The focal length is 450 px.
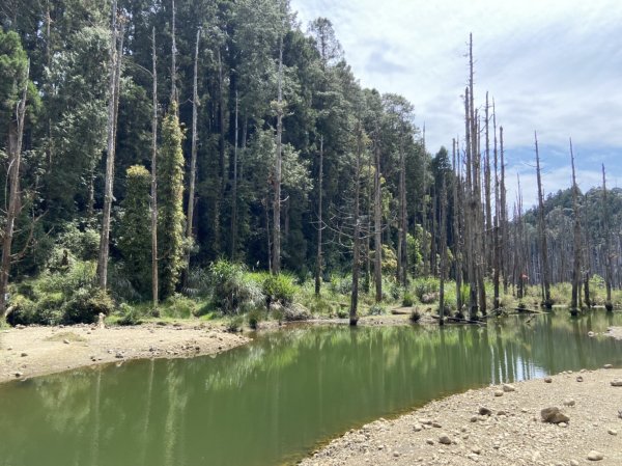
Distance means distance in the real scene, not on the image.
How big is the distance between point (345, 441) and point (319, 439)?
23.2 inches

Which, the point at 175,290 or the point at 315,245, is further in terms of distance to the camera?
the point at 315,245

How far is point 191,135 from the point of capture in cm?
3422

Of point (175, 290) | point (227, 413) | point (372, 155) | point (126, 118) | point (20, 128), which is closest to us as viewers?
point (227, 413)

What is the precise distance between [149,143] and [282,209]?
11.9 m

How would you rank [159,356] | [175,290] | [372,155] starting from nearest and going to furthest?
[159,356] < [175,290] < [372,155]

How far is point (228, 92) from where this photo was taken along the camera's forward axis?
3697 cm

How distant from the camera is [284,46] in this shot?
135 feet

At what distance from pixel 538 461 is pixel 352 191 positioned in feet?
112

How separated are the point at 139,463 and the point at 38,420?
9.80 feet

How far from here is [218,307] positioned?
22.4 metres

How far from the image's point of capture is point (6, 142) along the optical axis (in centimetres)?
2289

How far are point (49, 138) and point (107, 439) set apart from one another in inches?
892

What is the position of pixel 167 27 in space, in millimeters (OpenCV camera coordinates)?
(-10535, -15061, 32875)

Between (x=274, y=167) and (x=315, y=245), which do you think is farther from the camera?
(x=315, y=245)

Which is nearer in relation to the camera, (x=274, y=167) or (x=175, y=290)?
(x=175, y=290)

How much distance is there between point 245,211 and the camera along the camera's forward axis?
112ft

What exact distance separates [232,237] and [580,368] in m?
24.7

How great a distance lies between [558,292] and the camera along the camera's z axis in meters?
35.2

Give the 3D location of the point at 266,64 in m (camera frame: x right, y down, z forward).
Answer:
(-3.60, -13.72, 36.59)

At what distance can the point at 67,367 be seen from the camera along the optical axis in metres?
11.8

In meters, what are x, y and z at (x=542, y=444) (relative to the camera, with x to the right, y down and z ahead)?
(3.19, 2.91, 6.16)

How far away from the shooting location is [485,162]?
31.0m
